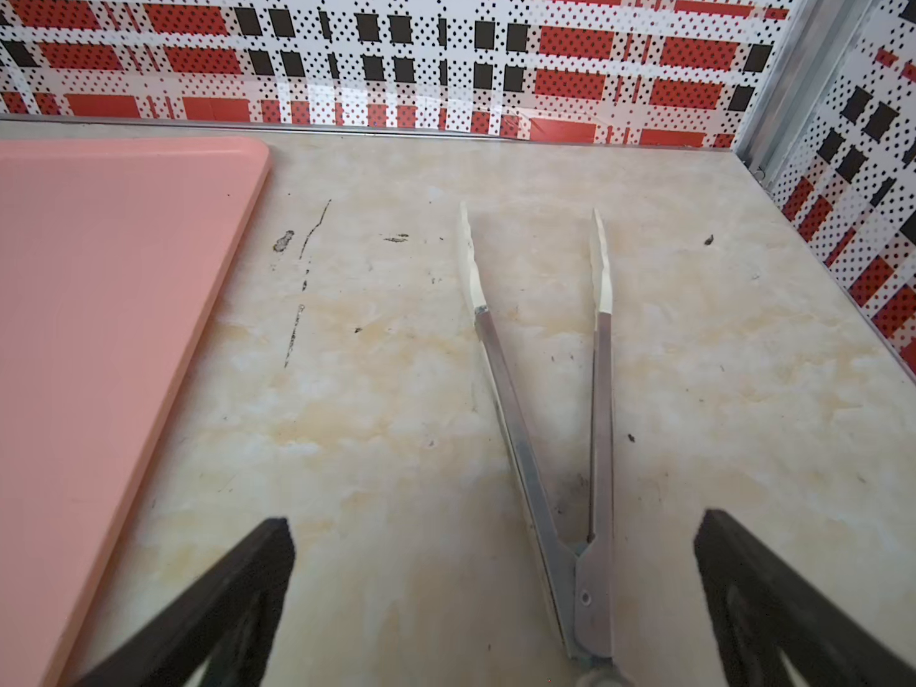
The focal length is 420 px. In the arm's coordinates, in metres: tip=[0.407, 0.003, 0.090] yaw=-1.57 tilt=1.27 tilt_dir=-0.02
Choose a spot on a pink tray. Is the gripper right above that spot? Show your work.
Pink tray: at (60, 249)
Going straight down, the gripper lands at: (472, 629)
Gap right in the picture ≈ -0.262 m
Gap up in the picture ≈ 0.180 m
Picture right, in the arm's axes = (cos(yaw), sin(yaw)) = (cos(-1.57), sin(-1.57)) = (0.001, -1.000)
Picture up, in the arm's axes = (-sin(yaw), cos(yaw)) = (1.000, 0.001)
Move = gap right × picture right + gap up × picture up = -0.262 × (0.001, -1.000) + 0.180 × (1.000, 0.001) = (0.180, 0.262) m
New position = tip + move = (0.407, 0.003) + (0.180, 0.262) = (0.587, 0.265) m
Length of the move = √(0.180² + 0.262²) = 0.318 m
Lined up (within 0.02 m)? 0.318 ≥ 0.02, so no
